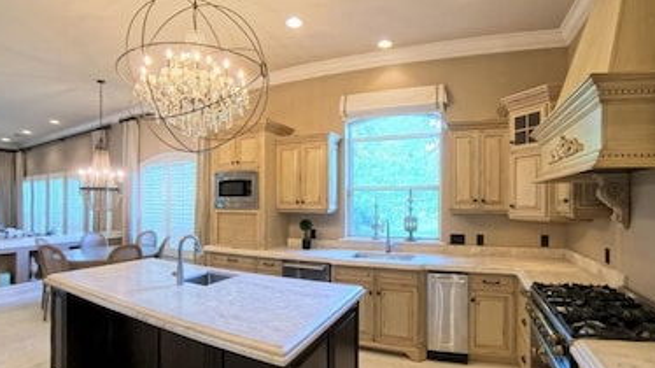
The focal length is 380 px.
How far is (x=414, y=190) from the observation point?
432 cm

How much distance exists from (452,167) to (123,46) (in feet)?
12.5

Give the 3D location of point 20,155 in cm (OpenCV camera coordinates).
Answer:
(-811, -73, 1038)

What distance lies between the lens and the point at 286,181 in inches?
182

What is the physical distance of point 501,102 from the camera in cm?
351

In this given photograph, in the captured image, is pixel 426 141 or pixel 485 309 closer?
pixel 485 309

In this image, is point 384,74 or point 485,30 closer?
point 485,30

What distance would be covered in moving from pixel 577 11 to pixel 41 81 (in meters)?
6.50

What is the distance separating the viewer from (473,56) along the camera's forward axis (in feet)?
13.1

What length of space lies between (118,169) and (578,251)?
734 centimetres

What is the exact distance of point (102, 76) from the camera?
5.28 m

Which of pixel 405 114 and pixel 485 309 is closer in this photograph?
pixel 485 309

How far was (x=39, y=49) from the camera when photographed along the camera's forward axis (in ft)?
14.4

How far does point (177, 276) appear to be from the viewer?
264cm

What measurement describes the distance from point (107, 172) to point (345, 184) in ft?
11.6

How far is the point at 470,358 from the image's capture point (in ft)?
10.8

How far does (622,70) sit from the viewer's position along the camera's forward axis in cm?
157

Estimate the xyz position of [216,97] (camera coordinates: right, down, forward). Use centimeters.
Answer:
(-81, -64, 287)

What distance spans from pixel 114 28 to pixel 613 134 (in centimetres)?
421

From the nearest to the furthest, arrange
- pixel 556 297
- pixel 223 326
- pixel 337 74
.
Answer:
pixel 223 326 → pixel 556 297 → pixel 337 74

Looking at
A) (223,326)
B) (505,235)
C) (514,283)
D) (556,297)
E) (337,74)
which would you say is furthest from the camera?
(337,74)

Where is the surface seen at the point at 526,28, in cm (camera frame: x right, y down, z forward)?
(194, -149, 364)

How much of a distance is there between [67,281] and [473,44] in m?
4.16
